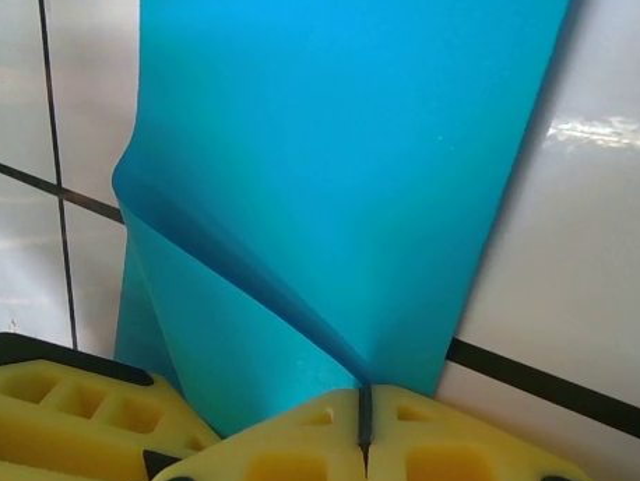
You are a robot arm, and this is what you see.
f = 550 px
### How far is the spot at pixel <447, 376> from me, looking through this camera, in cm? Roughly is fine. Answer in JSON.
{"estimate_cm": 9}

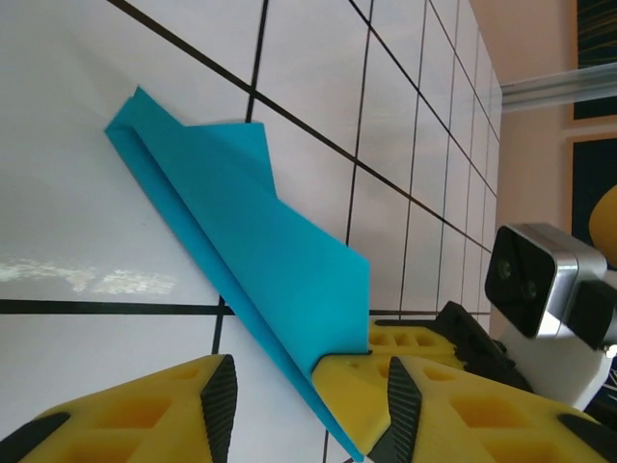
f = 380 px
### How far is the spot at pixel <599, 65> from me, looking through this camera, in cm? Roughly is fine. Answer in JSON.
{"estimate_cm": 64}

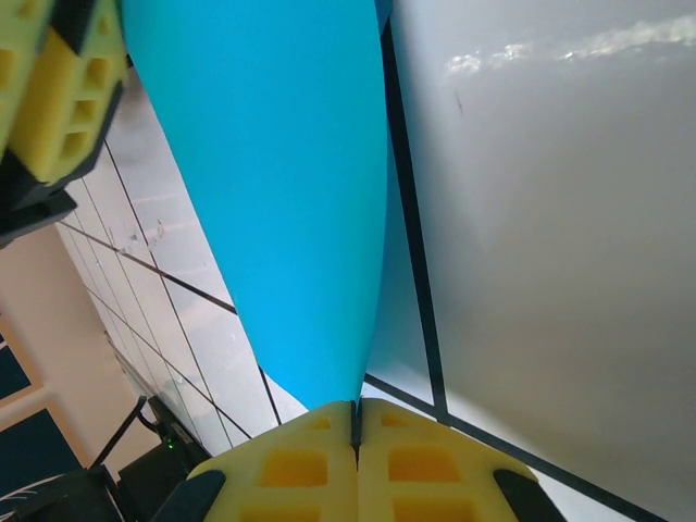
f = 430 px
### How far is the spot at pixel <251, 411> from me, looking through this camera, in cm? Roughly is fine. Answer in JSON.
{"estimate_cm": 23}

